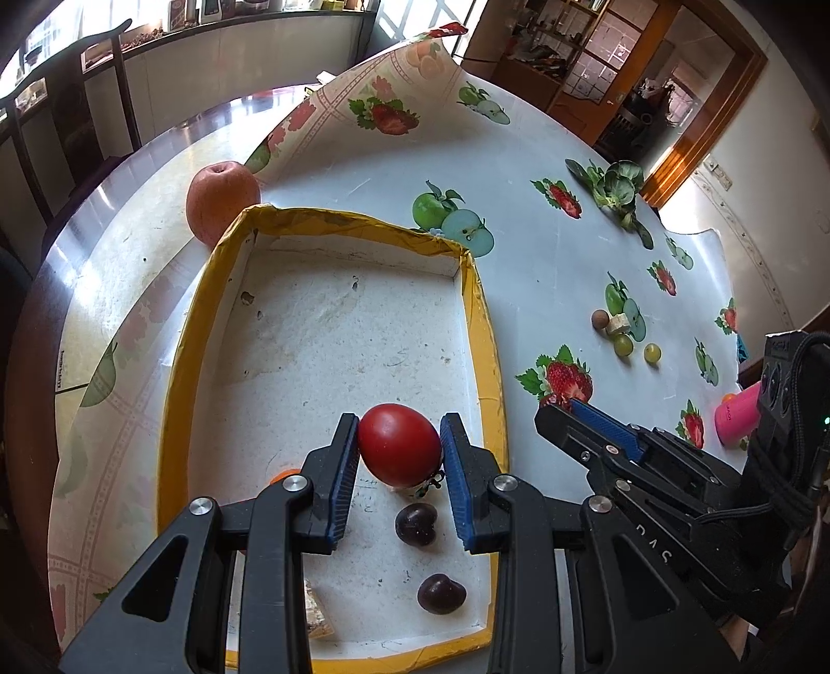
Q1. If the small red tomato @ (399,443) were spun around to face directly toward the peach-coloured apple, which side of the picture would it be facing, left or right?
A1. left

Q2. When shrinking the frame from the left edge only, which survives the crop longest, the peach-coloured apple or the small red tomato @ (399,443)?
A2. the small red tomato

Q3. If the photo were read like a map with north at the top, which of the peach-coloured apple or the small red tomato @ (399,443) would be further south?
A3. the small red tomato

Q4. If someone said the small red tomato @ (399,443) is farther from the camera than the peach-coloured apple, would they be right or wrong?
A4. wrong

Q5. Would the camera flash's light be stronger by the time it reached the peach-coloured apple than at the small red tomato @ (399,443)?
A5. no

